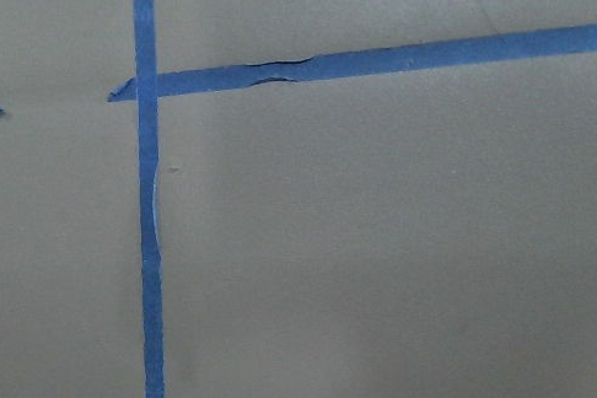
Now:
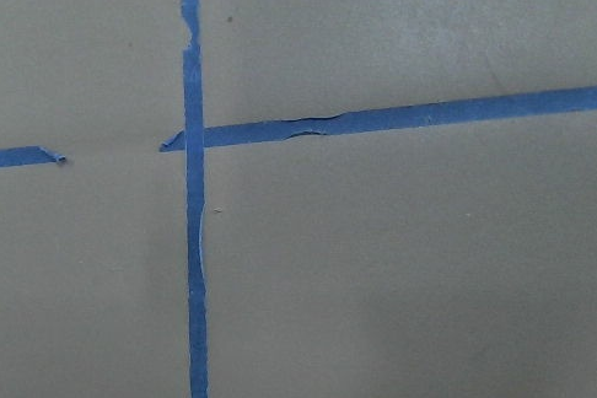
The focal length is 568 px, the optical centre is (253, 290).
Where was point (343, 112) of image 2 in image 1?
[314, 55]
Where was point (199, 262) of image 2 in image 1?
[153, 227]
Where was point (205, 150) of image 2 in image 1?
[159, 99]
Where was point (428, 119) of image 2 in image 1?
[409, 63]
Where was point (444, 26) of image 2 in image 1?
out of view
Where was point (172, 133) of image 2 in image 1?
[122, 80]
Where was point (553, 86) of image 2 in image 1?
[550, 24]
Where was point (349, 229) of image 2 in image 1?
[320, 188]
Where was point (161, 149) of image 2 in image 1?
[109, 98]
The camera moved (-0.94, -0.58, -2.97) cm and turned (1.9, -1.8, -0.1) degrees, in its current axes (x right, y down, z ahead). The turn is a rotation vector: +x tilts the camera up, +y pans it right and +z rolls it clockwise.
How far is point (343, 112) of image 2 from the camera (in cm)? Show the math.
In image 1: (314, 55)
Lens distortion: small
Without the rotation = (314, 55) rotated by (-1.9, 1.8, 0.1) degrees = (332, 76)
Shift in y = 76 - 112 = -36 px
Pixels from centre = 76 - 290 = -214 px
Depth = (focal length * move down - pixels from centre * move ahead) / shift = (568 * (-0.58) - (-214) * (-2.97)) / (-36) = (-329.44 - 635.58) / (-36) = -965.02 / (-36) = 26.8 cm
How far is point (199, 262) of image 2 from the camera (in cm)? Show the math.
In image 1: (153, 227)
Lens distortion: small
Without the rotation = (153, 227) rotated by (-1.9, 1.8, 0.1) degrees = (172, 246)
Shift in x = 172 - 199 = -27 px
Pixels from centre = 172 - 253 = -81 px
Depth = (focal length * move right - pixels from centre * move ahead) / shift = (568 * (-0.94) - (-81) * (-2.97)) / (-27) = (-533.92 - 240.57) / (-27) = -774.49 / (-27) = 28.7 cm
